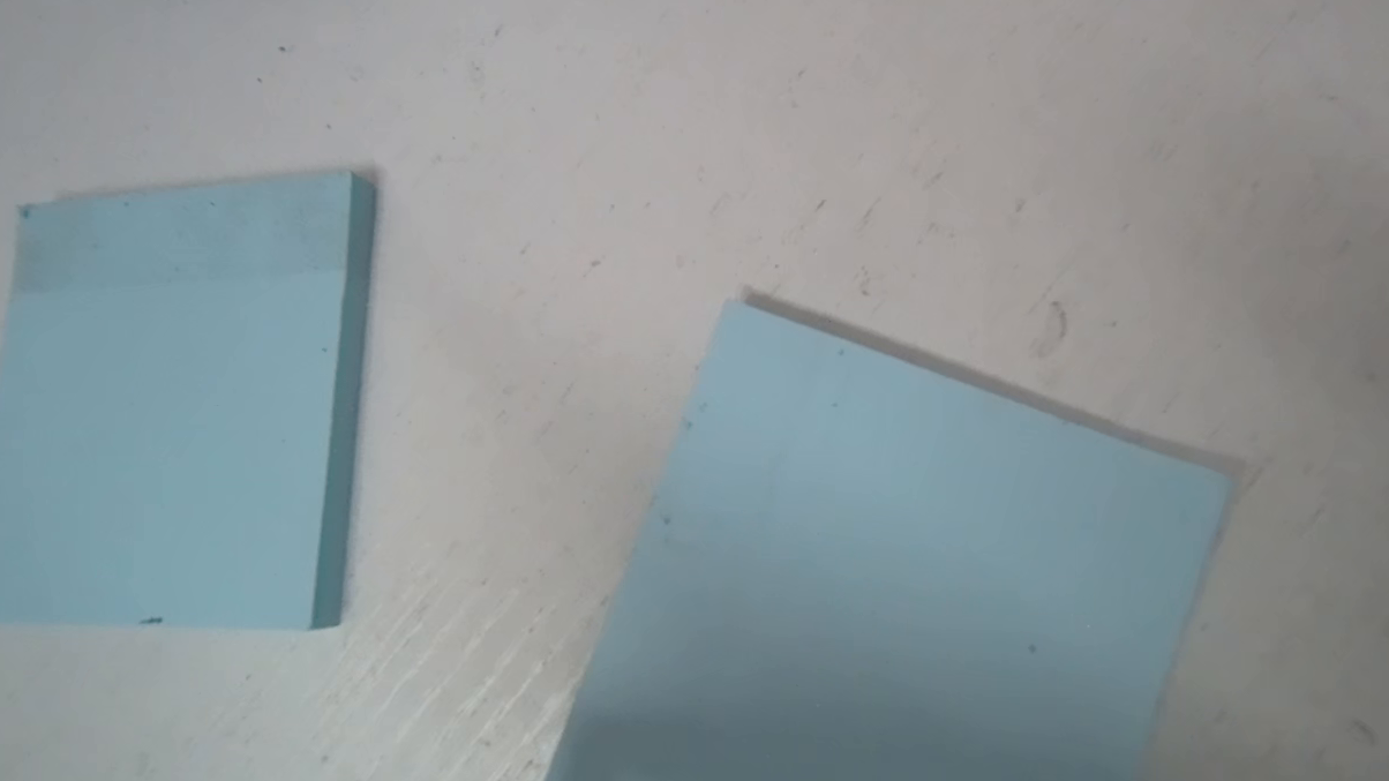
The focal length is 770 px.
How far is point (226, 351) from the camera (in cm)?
14.8
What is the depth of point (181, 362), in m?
0.150
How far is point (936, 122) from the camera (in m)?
0.129
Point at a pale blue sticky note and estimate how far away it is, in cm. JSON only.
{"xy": [868, 704], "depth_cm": 11.7}
